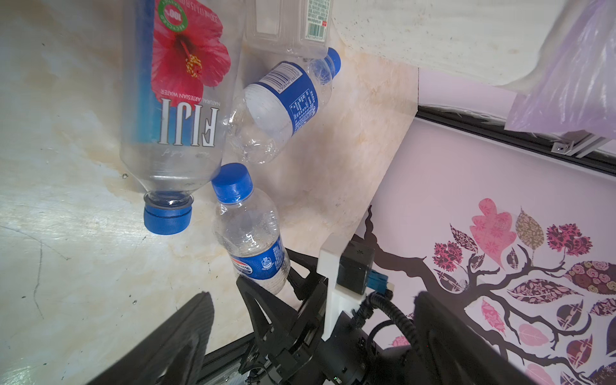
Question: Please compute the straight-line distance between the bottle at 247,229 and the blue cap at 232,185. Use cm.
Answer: 4.4 centimetres

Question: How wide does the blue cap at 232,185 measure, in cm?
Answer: 3.0 centimetres

